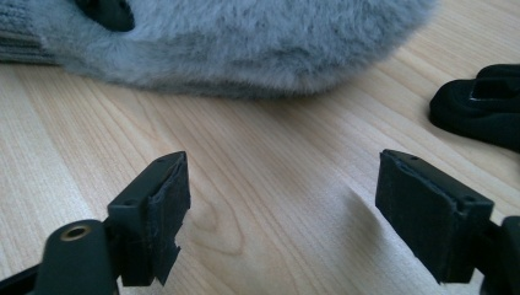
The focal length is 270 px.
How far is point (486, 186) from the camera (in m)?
0.112
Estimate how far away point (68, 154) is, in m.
0.122
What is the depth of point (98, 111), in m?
0.134
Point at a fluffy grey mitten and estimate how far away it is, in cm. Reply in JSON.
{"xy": [236, 48], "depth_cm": 11.0}
